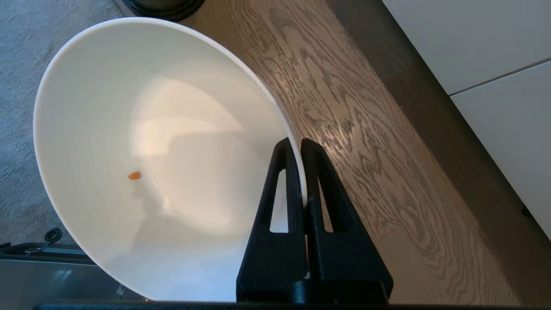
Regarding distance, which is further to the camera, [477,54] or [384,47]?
[384,47]

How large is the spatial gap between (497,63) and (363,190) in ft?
1.162

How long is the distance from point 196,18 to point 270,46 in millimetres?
192

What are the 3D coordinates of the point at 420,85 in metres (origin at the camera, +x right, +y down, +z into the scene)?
(0.345, -0.165, 0.662)

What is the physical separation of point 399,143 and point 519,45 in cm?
31.4

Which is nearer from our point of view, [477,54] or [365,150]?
[477,54]

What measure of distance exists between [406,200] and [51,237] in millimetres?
729

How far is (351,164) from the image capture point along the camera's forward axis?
660mm

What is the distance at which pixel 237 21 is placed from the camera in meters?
0.672

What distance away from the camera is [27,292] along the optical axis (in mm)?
409

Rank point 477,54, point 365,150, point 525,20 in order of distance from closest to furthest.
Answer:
point 525,20 < point 477,54 < point 365,150

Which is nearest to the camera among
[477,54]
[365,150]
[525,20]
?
[525,20]

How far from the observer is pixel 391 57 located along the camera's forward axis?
66.4 cm

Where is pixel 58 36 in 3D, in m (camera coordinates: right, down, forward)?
(-0.530, -0.285, 0.669)

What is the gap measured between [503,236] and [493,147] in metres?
0.285

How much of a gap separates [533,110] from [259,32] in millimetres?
550

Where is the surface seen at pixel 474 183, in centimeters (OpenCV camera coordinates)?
(48.0, 7.0, 66.7)

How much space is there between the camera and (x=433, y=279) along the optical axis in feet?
2.185

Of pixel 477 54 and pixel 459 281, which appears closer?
pixel 477 54

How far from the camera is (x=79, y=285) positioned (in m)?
0.407

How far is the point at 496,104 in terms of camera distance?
46.9 cm

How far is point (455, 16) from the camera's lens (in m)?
0.431

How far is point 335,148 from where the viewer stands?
2.163ft
